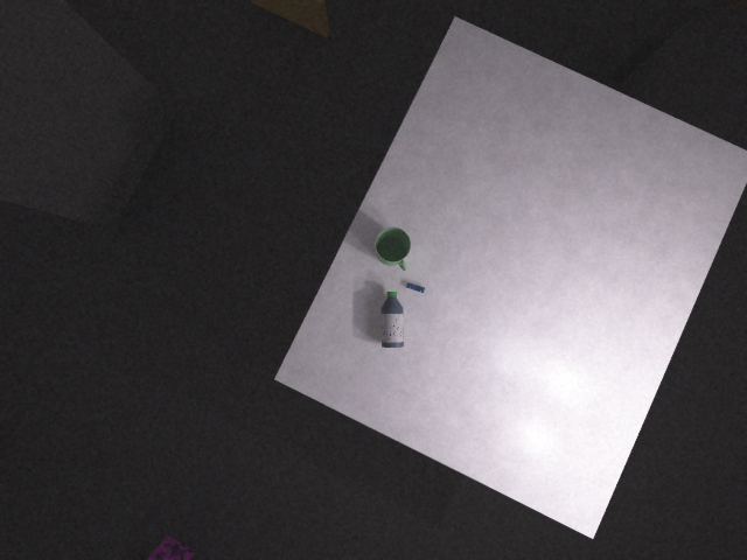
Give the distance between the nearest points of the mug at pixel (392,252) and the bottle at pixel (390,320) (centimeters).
6.6
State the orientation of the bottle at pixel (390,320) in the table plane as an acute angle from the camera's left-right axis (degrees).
89
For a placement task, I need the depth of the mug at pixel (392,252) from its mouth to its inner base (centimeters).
11.8
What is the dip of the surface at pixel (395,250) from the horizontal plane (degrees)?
0
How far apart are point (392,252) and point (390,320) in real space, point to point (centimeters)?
21.5
